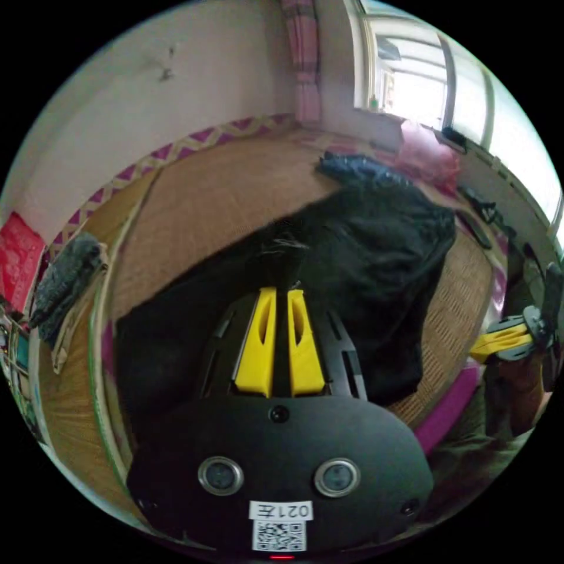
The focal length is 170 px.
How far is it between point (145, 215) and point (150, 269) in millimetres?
433

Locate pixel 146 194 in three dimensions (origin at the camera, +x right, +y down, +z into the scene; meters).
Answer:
(-0.896, -0.586, 0.794)

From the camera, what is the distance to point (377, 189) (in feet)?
1.372

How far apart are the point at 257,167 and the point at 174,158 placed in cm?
141.8

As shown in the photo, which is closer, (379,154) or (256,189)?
(256,189)

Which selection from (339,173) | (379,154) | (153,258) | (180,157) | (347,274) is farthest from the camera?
(180,157)

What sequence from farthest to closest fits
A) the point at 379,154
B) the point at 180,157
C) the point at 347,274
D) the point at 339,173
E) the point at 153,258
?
the point at 180,157 > the point at 379,154 > the point at 339,173 > the point at 153,258 > the point at 347,274

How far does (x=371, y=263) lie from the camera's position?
11.72 inches

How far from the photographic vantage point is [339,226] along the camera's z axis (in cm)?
36.6

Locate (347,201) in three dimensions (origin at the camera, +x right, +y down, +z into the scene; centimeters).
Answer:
(17.4, -21.8, 40.0)

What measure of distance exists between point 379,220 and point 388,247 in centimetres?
9.1

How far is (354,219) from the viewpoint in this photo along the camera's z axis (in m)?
0.374

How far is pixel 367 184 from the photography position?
442 millimetres

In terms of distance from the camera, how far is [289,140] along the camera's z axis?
112.4cm

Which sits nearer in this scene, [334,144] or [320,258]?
[320,258]

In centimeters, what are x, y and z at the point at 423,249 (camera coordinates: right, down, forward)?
(33.5, -8.0, 30.6)

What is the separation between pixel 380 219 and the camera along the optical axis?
36.4 cm

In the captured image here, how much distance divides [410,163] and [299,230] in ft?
2.930

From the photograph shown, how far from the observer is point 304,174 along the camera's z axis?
61.0cm

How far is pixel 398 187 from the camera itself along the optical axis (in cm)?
44.1

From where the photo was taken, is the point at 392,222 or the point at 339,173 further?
the point at 339,173

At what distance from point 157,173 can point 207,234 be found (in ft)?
4.758

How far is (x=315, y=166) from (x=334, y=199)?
0.411 meters
